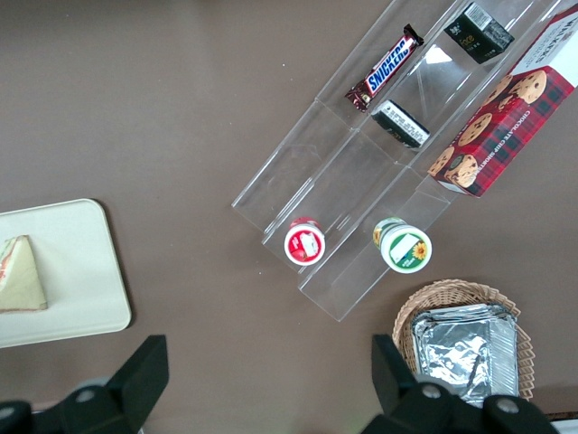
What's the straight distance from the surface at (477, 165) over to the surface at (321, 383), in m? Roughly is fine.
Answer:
0.49 metres
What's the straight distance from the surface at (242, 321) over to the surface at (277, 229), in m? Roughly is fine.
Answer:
0.19 metres
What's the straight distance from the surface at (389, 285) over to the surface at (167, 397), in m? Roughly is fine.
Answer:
0.49 metres
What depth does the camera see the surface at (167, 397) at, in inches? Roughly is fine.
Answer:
28 inches
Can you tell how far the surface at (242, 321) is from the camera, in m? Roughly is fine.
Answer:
0.65 metres
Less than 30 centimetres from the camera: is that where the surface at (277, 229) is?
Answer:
no
